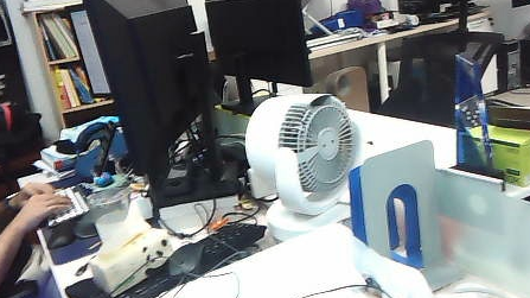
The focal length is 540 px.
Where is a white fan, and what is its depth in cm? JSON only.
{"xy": [301, 137], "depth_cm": 101.6}
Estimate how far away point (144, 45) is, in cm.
107.9
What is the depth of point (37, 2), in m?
2.788
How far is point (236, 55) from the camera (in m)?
1.773
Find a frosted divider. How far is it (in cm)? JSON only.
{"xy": [504, 240], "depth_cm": 83.8}
